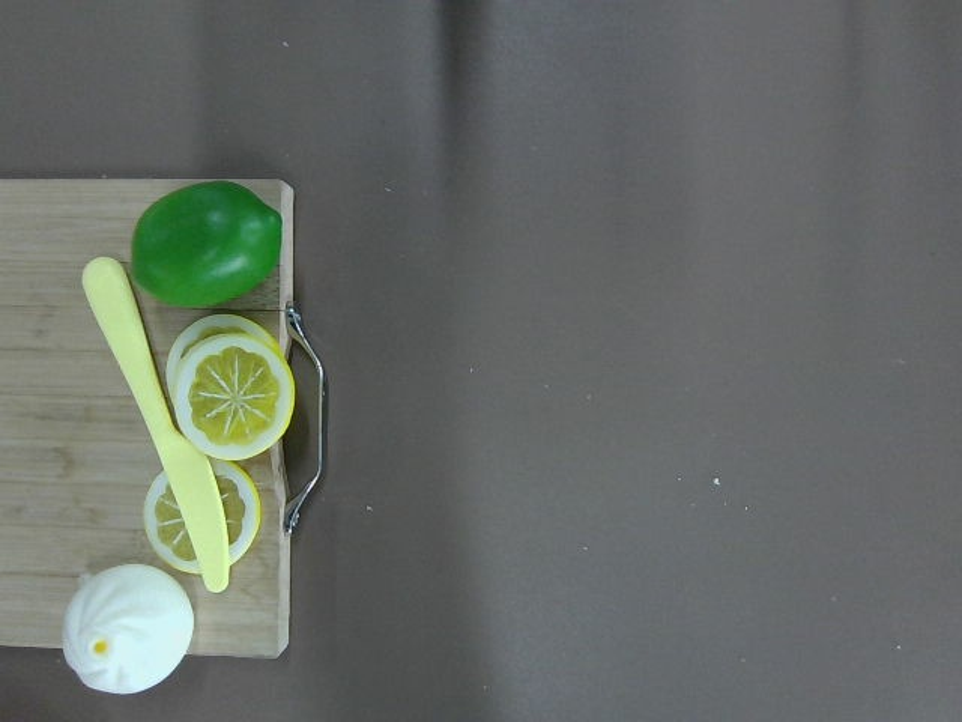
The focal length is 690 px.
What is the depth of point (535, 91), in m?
0.354
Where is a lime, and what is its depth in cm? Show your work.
Location: (205, 241)
Opposite edges: (133, 244), (281, 244)
Span in the image = 281 - 133 = 148 px
Actual span ~ 6.3 cm
Depth = focal length * actual span / span in the image = 690 * 6.3 / 148 = 29.4 cm
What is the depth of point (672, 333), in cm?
35.3
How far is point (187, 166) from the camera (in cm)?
36.2
